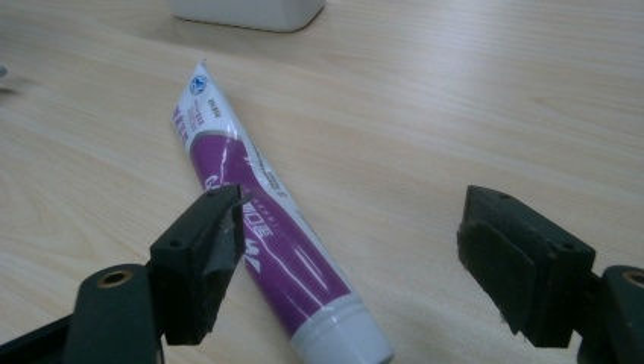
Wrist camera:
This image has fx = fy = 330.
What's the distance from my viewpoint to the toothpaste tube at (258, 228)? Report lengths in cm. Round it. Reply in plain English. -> Along the camera's viewing axis, the toothpaste tube at (258, 228) is 13 cm out.
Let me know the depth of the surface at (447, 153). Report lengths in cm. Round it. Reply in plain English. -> The distance between the lens and the surface at (447, 153) is 19 cm.
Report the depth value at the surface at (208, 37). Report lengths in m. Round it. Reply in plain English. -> The surface at (208, 37) has a depth from the camera of 0.29 m.
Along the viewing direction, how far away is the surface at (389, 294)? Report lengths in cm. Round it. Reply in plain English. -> The camera sees the surface at (389, 294) at a depth of 14 cm.
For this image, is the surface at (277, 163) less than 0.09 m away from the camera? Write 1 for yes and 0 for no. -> 0
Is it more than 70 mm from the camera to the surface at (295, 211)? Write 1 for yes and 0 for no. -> 1
